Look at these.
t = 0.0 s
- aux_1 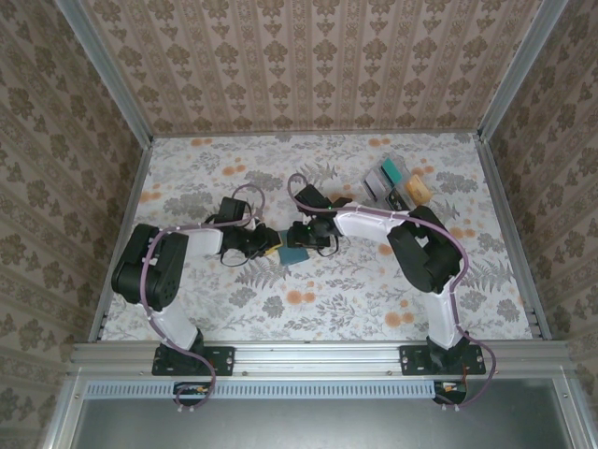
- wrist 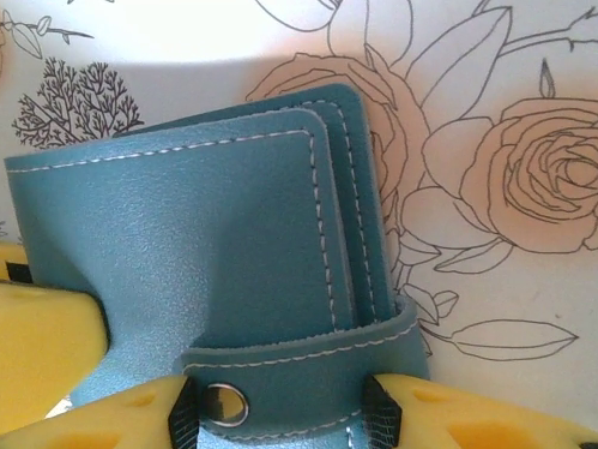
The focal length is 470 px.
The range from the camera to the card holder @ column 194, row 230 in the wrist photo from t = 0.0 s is 0.09 metres.
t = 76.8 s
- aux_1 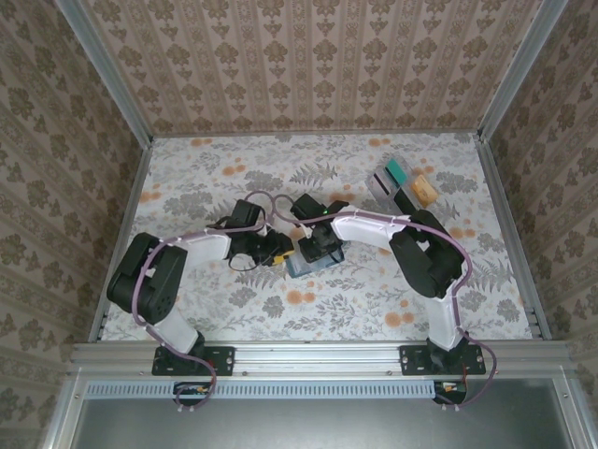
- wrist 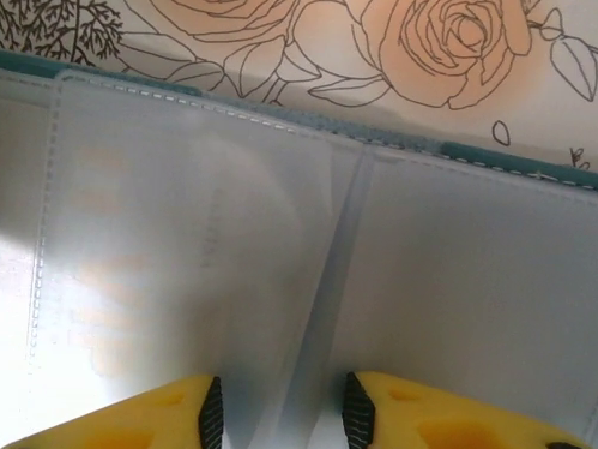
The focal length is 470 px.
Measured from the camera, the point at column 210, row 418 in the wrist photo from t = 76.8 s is 0.08 metres away.
